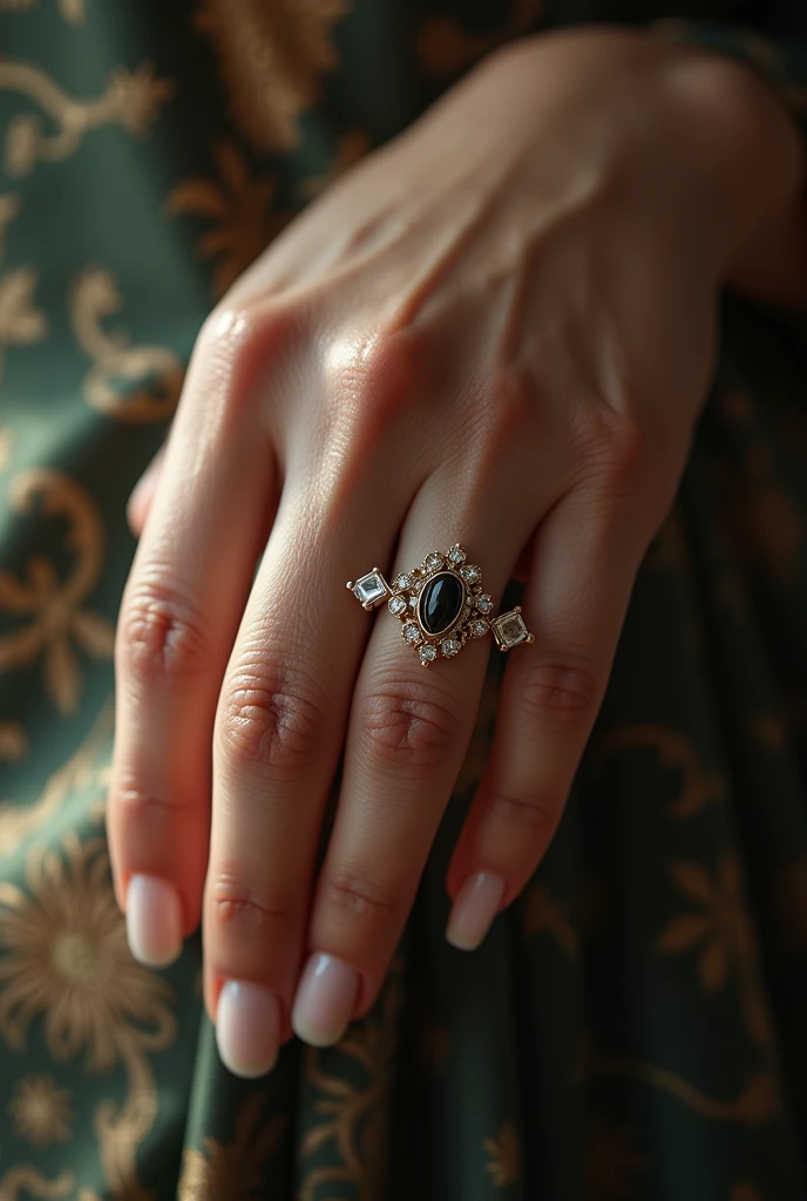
distance from camera to the jewelry:
207 mm.
approx. length of the jewelry:
28 mm.
